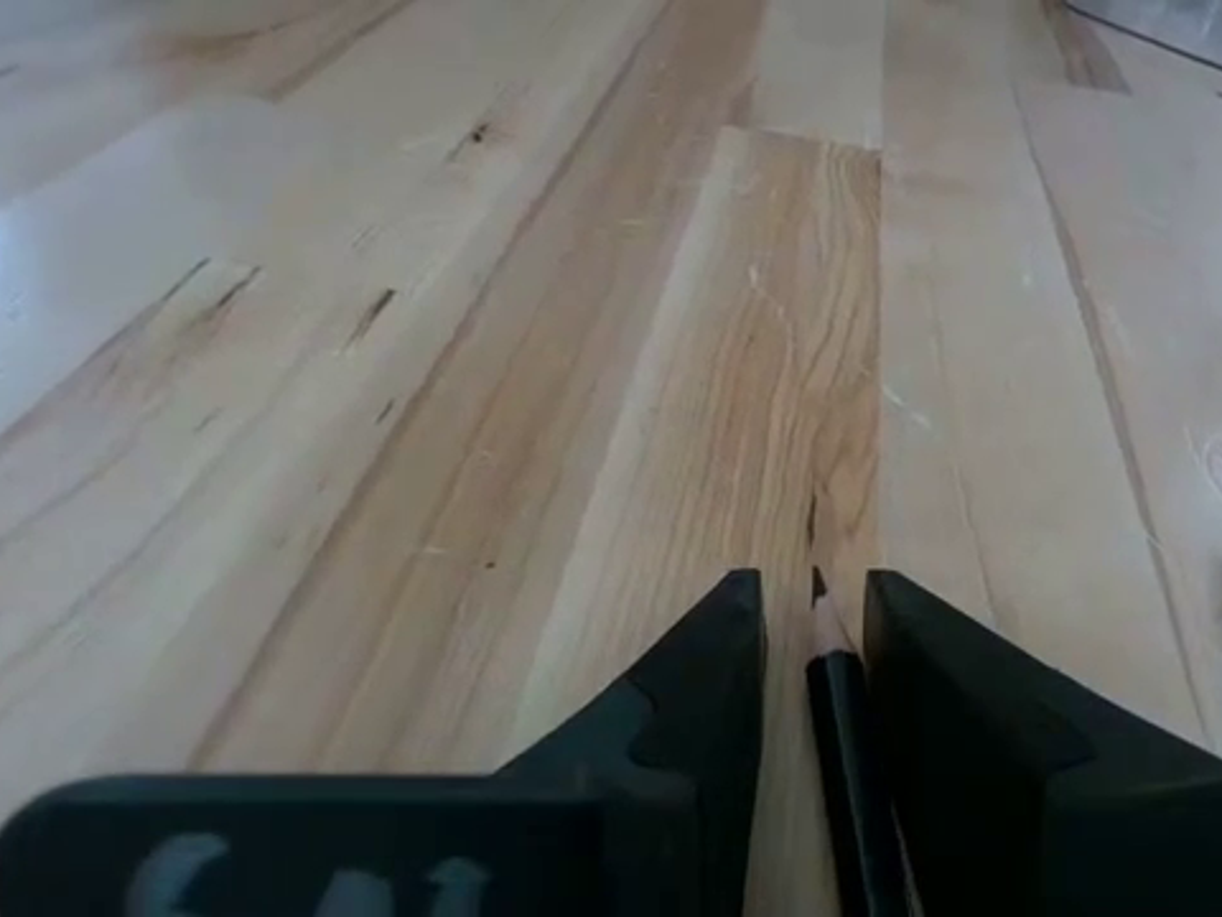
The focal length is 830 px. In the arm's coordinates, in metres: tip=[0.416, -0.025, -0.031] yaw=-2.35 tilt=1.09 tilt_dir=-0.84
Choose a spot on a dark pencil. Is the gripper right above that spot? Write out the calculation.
Dark pencil: pixel (826, 701)
Going straight down, the gripper lands at: (797, 634)
Gap right in the image ≈ 0.003 m
Gap up in the image ≈ -0.011 m
Image right, in the arm's axes = (cos(yaw), sin(yaw)) = (cos(-2.35), sin(-2.35)) = (-0.703, -0.711)
Image up, in the arm's axes = (-sin(yaw), cos(yaw)) = (0.711, -0.703)
Move = gap right × image right + gap up × image up = 0.003 × (-0.703, -0.711) + (-0.011) × (0.711, -0.703) = (-0.010, 0.006) m
Target = tip + move = (0.416, -0.025) + (-0.010, 0.006) = (0.406, -0.019) m
Distance to move = √((-0.010)² + 0.006²) = 0.012 m
Lined up (within 0.02 m)? 0.012 < 0.02, so yes
